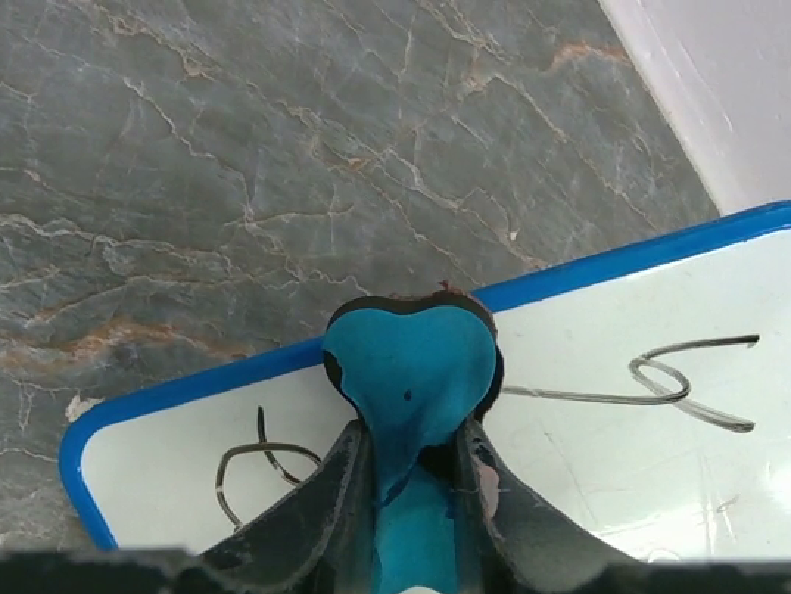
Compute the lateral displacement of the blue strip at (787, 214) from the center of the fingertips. Around 86 millimetres to the right.
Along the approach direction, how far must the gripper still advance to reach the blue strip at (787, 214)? 36 millimetres from the fingertips.
